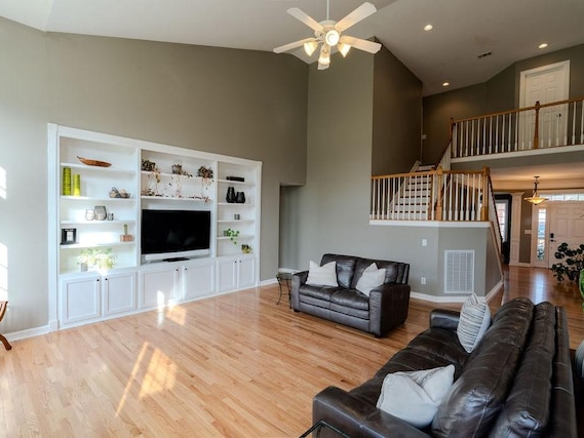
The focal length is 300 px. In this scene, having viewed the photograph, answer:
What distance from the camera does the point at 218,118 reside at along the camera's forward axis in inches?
216

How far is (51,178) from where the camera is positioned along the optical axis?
12.2ft

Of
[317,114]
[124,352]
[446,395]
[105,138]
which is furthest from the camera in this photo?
[317,114]

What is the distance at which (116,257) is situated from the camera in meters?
4.49

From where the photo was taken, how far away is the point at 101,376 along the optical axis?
274 centimetres

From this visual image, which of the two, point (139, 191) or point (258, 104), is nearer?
point (139, 191)

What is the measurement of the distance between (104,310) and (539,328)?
4.75m

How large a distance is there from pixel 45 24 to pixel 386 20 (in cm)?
544

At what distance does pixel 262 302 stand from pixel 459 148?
6.04 m

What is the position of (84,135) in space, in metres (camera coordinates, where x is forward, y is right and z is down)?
(3.94, -2.76, -1.10)

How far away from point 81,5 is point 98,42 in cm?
78

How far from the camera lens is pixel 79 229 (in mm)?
4155

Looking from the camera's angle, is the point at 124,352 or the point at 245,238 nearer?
the point at 124,352

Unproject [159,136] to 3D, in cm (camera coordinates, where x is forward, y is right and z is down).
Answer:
(471, -210, -130)

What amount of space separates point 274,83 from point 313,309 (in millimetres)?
4766

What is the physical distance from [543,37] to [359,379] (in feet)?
26.2

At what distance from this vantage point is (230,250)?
6.07m

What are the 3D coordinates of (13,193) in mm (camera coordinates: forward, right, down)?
(3472, -3282, -302)

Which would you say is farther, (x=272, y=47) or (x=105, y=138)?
(x=272, y=47)

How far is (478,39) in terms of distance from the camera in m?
6.47

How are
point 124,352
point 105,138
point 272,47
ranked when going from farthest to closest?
point 272,47 → point 105,138 → point 124,352

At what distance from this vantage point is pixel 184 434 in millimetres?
2075

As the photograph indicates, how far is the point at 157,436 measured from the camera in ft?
6.71
